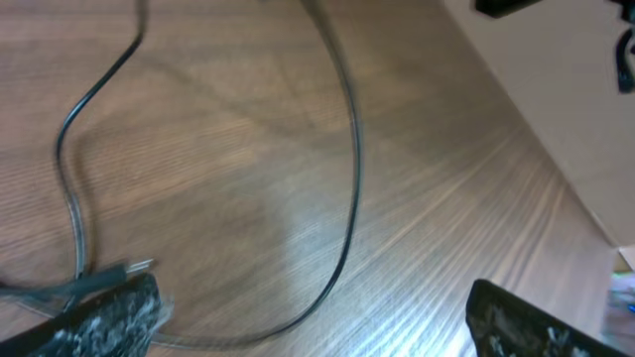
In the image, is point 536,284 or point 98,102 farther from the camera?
point 536,284

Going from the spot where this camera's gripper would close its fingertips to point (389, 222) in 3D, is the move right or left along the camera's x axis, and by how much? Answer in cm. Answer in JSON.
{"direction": "right", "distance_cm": 7.1}

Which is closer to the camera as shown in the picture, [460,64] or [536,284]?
[536,284]

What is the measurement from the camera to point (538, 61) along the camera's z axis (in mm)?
560

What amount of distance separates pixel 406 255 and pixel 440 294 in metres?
0.051

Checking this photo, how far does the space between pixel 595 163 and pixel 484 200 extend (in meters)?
0.303

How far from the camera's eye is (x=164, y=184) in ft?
0.723

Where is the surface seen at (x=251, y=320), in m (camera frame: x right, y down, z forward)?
(-0.044, 0.094, 0.213)

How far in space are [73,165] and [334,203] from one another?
7.57 inches

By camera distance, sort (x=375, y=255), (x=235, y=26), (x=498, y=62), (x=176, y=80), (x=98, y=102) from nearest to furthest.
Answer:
(x=98, y=102) → (x=176, y=80) → (x=375, y=255) → (x=235, y=26) → (x=498, y=62)

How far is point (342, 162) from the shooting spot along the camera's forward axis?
0.315 metres

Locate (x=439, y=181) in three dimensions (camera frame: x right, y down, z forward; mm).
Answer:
(144, 3, 382)

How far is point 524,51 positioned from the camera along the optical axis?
56.8cm

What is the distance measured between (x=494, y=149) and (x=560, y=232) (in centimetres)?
16.5

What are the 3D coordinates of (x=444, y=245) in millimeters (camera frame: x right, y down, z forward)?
(134, 70, 342)

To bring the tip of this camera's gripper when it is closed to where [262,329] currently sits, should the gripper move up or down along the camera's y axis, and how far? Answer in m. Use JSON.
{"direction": "down", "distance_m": 0.067}

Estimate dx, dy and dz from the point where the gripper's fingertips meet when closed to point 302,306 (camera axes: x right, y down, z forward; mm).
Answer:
(-11, 60, 140)

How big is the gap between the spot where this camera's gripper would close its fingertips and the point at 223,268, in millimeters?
140

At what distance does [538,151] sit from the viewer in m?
0.573

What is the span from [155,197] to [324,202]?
0.135 metres

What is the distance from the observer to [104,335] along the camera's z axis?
0.071m

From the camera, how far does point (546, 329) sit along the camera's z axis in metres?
0.065

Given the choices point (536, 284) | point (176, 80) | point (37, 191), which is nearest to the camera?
point (37, 191)

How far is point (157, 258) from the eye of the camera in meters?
0.200

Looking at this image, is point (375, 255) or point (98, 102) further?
point (375, 255)

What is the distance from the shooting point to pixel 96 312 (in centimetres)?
6.9

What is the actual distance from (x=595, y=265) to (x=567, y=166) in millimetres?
177
